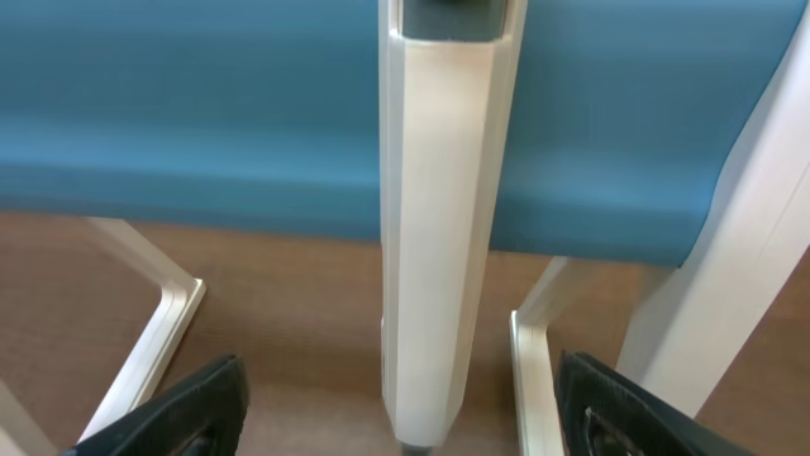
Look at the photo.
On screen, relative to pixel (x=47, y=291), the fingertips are lower.
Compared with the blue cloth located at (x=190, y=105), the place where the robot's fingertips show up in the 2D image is lower.
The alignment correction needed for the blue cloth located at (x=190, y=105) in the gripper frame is 6.1cm to the left and 5.0cm up.
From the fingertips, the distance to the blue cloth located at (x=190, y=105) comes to 9.1cm.
